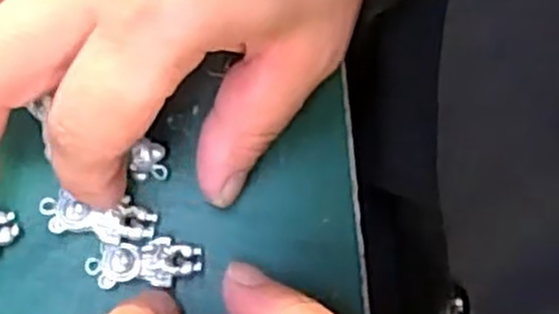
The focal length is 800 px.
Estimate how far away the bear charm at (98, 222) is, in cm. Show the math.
Edges: (39, 213), (157, 225)
True span ≈ 3.4 cm
Span in pixels = √((157 - 39)² + (225 - 213)²) = 119 px
Distance = focal length · true span / span in pixels = 800 · 3.4 / 119 = 22.9 cm
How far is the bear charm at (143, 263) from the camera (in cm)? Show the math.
Edges: (85, 263), (203, 262)
True span ≈ 3.4 cm
Span in pixels = √((203 - 85)² + (263 - 262)²) = 118 px
Distance = focal length · true span / span in pixels = 800 · 3.4 / 118 = 23.1 cm
